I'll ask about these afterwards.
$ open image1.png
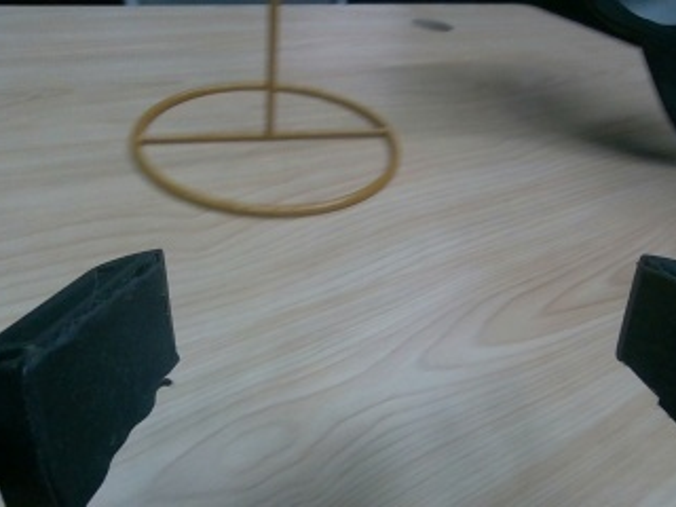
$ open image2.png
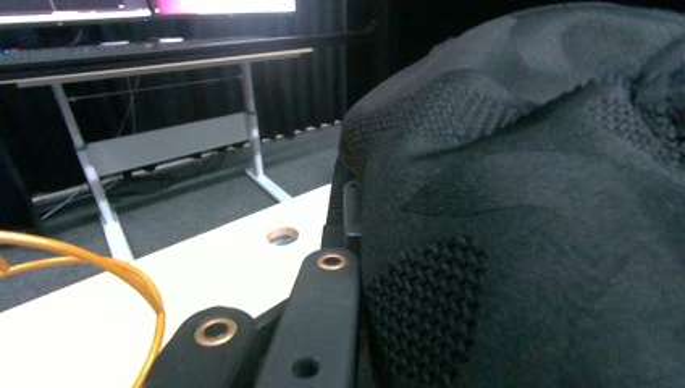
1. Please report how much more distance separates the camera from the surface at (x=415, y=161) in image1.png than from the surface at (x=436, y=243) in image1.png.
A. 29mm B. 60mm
B
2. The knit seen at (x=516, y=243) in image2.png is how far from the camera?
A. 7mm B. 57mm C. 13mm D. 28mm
B
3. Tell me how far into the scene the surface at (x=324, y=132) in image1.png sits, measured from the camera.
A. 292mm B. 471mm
A
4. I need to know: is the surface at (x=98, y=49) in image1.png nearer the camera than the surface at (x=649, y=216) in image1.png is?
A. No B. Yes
A
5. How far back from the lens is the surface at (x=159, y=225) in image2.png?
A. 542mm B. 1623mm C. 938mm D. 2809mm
B
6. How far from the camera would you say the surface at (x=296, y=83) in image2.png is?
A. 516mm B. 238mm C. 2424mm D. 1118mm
C
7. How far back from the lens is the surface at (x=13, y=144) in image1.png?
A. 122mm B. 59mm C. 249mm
C
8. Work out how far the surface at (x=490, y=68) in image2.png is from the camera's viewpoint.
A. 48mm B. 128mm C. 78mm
C
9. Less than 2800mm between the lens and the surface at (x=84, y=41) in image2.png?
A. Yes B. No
A
